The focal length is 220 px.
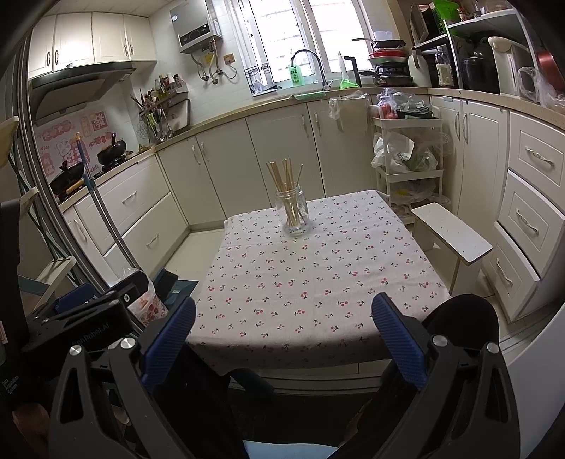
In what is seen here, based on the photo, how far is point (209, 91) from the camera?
4.940 feet

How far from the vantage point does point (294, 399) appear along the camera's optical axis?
578 mm

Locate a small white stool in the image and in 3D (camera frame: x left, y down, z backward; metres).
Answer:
[452,233], at (-0.641, -0.012, -0.645)

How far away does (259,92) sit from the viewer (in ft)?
4.944

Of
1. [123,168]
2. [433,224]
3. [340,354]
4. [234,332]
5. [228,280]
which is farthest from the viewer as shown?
[123,168]

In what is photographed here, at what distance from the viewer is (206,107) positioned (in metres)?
1.592

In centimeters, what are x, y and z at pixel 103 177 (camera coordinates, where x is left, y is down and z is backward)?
(104.1, -33.9, -89.3)

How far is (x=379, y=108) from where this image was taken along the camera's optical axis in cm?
80.8

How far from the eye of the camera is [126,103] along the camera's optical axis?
1416 mm

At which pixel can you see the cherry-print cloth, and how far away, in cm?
(311, 275), 44.9 cm

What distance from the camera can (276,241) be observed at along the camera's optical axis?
1.924 ft

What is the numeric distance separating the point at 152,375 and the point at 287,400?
0.719 m

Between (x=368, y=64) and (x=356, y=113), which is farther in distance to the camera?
(x=368, y=64)

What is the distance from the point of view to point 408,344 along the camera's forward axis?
0.237ft

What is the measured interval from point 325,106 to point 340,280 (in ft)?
3.365

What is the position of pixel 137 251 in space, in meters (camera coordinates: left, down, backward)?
(0.928, 0.096, -1.145)

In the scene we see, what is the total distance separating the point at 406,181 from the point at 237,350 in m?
1.169

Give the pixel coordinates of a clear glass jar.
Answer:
[294, 212]

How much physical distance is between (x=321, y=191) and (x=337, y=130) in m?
0.415

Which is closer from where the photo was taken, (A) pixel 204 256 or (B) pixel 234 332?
(B) pixel 234 332
